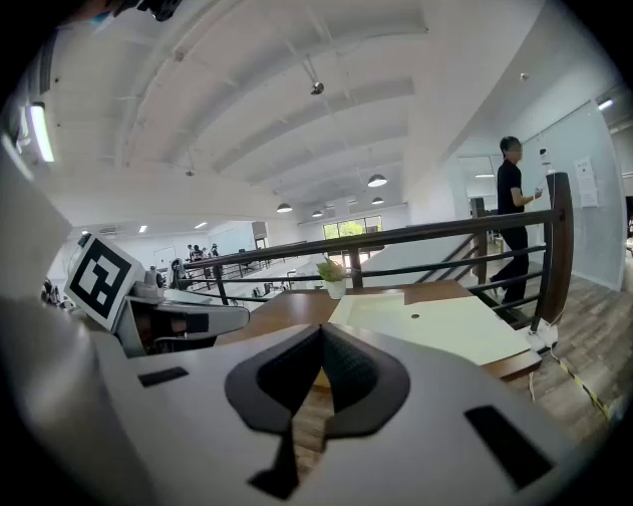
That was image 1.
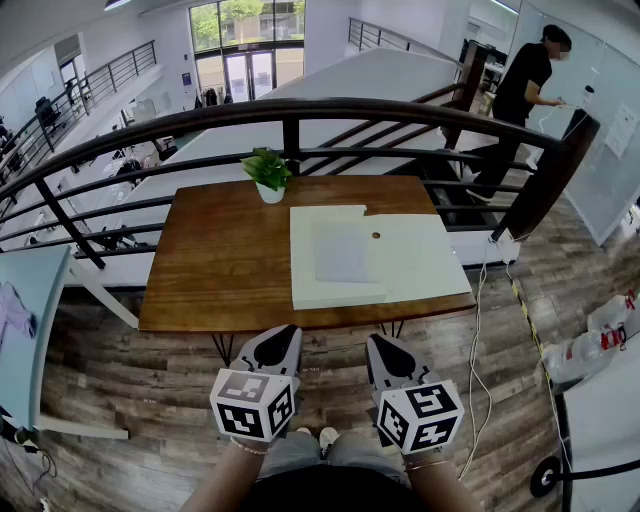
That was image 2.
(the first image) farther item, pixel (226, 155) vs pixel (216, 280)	pixel (226, 155)
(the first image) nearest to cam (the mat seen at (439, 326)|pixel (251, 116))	the mat seen at (439, 326)
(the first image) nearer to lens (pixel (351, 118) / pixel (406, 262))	pixel (406, 262)
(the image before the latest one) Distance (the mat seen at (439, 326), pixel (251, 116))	3.90 meters
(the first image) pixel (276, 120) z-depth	2.60 meters
